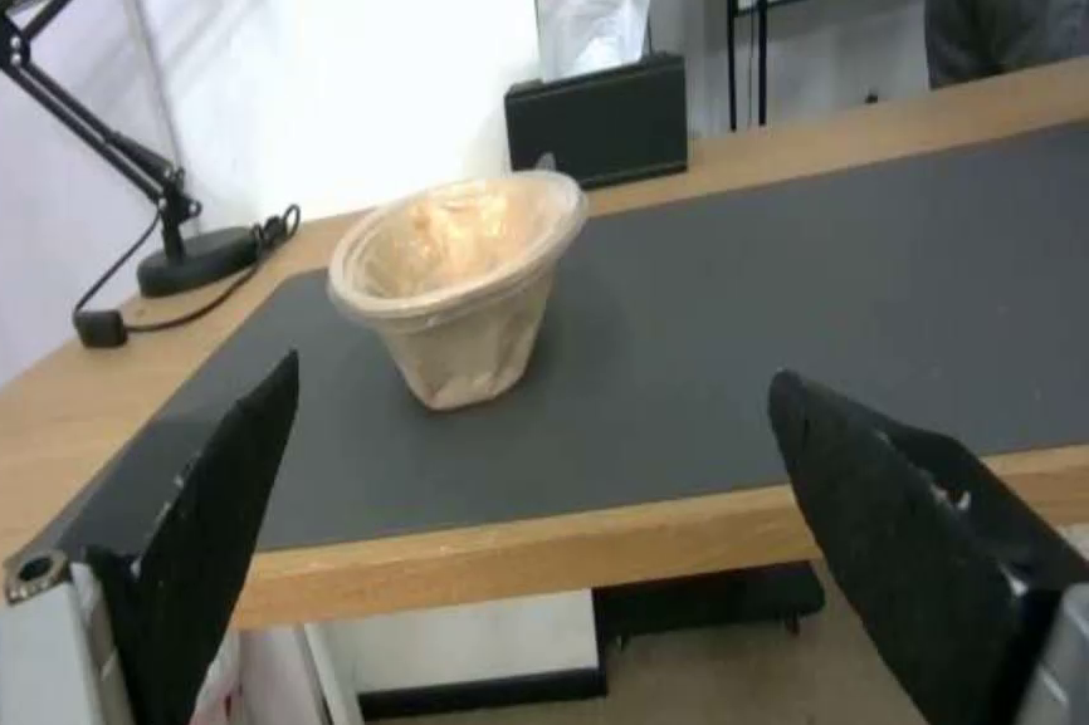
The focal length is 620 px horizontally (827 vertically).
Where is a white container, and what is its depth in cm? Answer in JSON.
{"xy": [449, 334], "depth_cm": 30.6}
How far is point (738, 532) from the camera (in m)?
0.254
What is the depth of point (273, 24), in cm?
82.1
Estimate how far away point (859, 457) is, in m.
0.097
